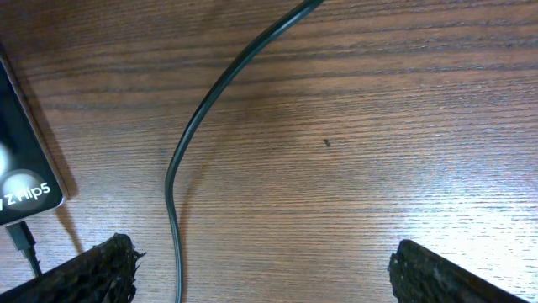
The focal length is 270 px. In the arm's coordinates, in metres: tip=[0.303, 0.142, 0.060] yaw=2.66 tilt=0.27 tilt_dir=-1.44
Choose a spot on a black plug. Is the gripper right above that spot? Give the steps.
Black plug: at (21, 236)
Spot straight below the gripper: (285, 185)
Offset right in the image: about -0.188 m
Offset up in the image: about -0.048 m
Image right, in the arm's axes = (cos(yaw), sin(yaw)) = (cos(2.66), sin(2.66)) = (-0.886, 0.463)
Image up, in the arm's axes = (-sin(yaw), cos(yaw)) = (-0.463, -0.886)
Move = offset right * image right + offset up * image up = -0.188 * (-0.886, 0.463) + (-0.048) * (-0.463, -0.886) = (0.189, -0.045) m
New position = tip + move = (0.303, 0.142) + (0.189, -0.045) = (0.492, 0.097) m
Distance to move = sqrt(0.189^2 + (-0.045)^2) = 0.194 m
Lined up (within 0.02 m)? 0.194 >= 0.02, so no
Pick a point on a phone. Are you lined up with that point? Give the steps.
Phone: at (32, 188)
Spot straight below the gripper: (285, 185)
Offset right in the image: about -0.170 m
Offset up in the image: about -0.010 m
Image right, in the arm's axes = (cos(yaw), sin(yaw)) = (cos(2.66), sin(2.66)) = (-0.886, 0.463)
Image up, in the arm's axes = (-sin(yaw), cos(yaw)) = (-0.463, -0.886)
Move = offset right * image right + offset up * image up = -0.170 * (-0.886, 0.463) + (-0.010) * (-0.463, -0.886) = (0.155, -0.070) m
New position = tip + move = (0.303, 0.142) + (0.155, -0.070) = (0.458, 0.072) m
Distance to move = sqrt(0.155^2 + (-0.070)^2) = 0.170 m
Lined up (within 0.02 m)? 0.170 >= 0.02, so no
